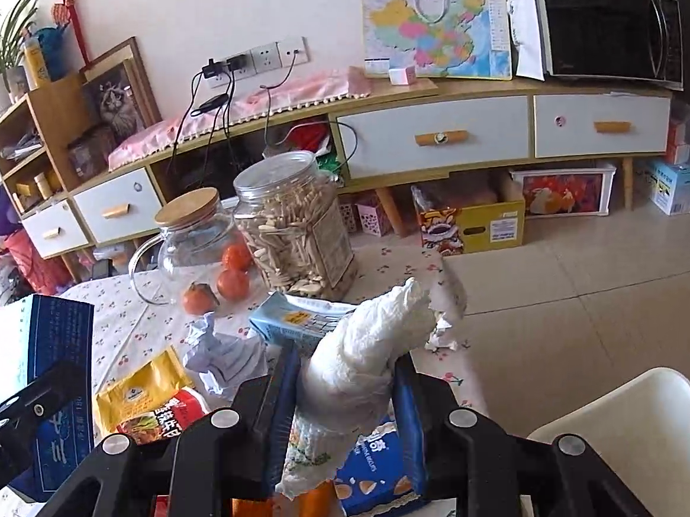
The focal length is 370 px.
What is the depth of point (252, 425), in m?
0.078
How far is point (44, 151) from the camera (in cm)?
89.5
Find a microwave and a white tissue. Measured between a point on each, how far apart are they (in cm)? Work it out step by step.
Microwave: at (574, 26), depth: about 57.7 cm
White tissue: at (344, 388), depth: about 10.3 cm
Gap across the image: about 77.1 cm
Depth gap = 57.7 - 10.3 = 47.4 cm
Straight-line distance = sqrt(gap across the image^2 + depth gap^2) = sqrt(77.1^2 + 47.4^2) = 90.5 cm
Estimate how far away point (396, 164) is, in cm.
88.0
